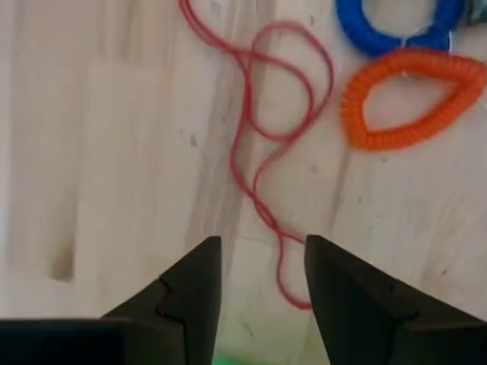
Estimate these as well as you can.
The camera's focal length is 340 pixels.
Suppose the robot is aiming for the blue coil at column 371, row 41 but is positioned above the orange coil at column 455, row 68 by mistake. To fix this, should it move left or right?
left
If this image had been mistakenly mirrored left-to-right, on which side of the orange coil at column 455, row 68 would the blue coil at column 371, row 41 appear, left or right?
right
